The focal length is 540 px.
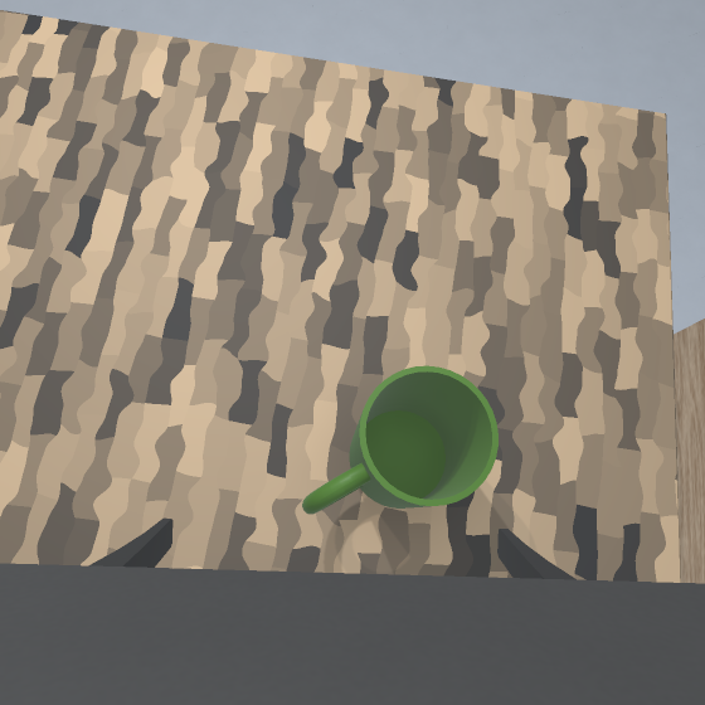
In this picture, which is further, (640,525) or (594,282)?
(594,282)

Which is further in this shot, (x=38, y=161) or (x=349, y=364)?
(x=38, y=161)

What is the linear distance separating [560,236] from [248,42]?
1.091m

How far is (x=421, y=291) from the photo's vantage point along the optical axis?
39.8 cm

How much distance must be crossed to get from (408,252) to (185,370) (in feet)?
0.601

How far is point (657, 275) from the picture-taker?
0.412m

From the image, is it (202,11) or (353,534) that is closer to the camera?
(353,534)

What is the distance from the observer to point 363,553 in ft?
1.129

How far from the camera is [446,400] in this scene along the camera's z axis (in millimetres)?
306

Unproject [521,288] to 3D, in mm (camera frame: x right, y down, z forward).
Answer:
(126, -47, 403)

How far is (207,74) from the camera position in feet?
1.456

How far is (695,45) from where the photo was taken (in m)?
1.290

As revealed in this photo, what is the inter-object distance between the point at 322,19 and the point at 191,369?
1.183 m

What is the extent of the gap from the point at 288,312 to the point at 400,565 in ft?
0.611

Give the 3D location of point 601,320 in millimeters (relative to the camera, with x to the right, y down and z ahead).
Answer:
(183, -24, 399)

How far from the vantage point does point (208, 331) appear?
381mm

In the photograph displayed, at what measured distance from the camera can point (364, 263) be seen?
1.320ft

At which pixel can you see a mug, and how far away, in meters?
(417, 443), 0.362 meters
